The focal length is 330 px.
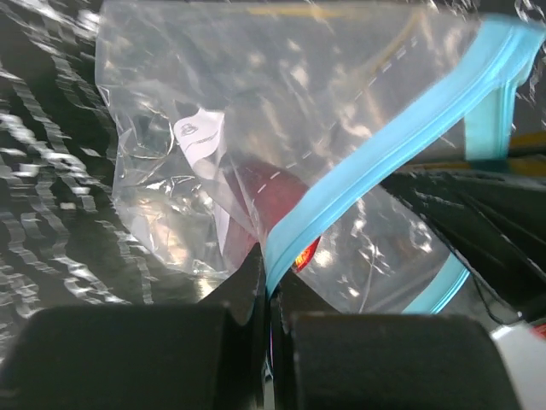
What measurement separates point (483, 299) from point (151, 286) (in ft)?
1.37

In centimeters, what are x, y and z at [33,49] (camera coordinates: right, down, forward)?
(-21.8, -14.3, 29.9)

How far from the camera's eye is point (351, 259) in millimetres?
394

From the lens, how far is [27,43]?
0.974ft

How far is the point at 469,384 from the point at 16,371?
0.04 metres

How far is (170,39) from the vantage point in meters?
0.31

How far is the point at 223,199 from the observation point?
331 millimetres

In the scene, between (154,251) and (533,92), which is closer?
(154,251)

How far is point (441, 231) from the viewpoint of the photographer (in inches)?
6.12

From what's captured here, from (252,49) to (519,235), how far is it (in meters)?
0.29

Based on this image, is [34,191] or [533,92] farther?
[533,92]

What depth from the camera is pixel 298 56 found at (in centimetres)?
33.7

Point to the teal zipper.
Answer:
[401, 137]

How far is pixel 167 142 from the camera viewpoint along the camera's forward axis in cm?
33.2

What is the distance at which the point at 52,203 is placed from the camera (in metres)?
0.33

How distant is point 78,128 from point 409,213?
1.207 feet

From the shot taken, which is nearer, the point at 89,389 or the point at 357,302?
the point at 89,389

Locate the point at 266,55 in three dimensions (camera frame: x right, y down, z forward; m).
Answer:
(-0.008, -0.153, 0.332)
